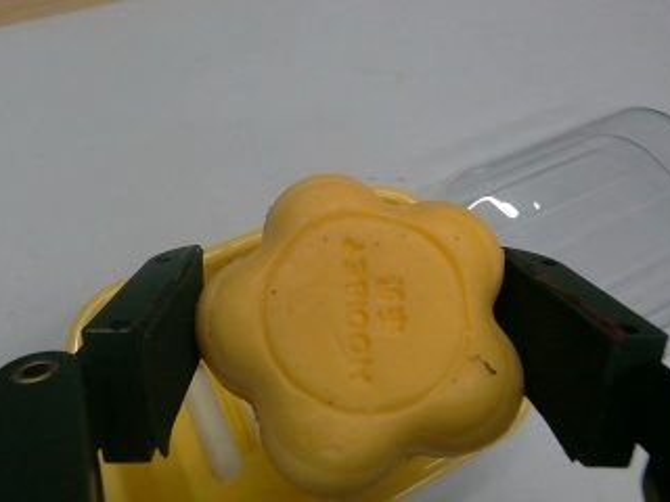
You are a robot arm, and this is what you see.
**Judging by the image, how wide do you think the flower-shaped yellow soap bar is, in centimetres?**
around 5.6 centimeters

